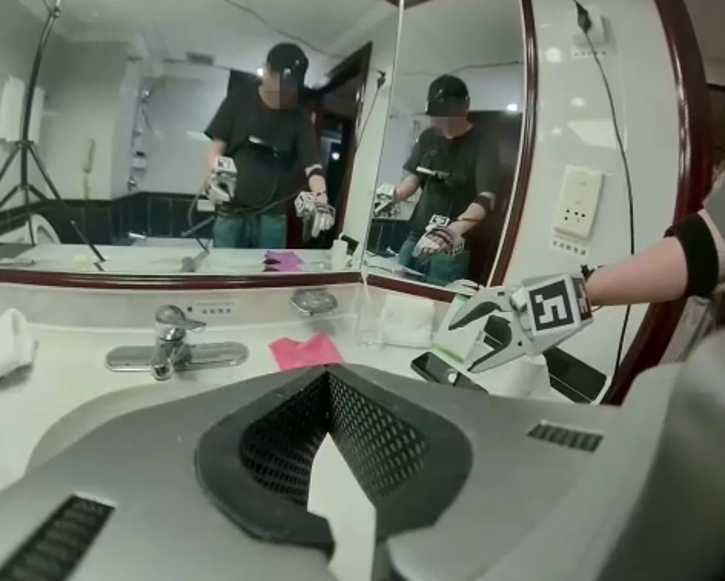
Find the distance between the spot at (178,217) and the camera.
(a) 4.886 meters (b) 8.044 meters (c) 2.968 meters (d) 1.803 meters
(d) 1.803 meters
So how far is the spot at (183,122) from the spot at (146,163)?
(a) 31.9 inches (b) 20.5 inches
(b) 20.5 inches
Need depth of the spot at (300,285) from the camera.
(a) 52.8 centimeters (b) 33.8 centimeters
(a) 52.8 centimeters
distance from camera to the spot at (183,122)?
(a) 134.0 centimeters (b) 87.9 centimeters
(a) 134.0 centimeters
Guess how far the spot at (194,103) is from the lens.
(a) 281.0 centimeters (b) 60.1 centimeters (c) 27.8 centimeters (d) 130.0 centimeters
(d) 130.0 centimeters
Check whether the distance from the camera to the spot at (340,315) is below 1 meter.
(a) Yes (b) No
(a) Yes
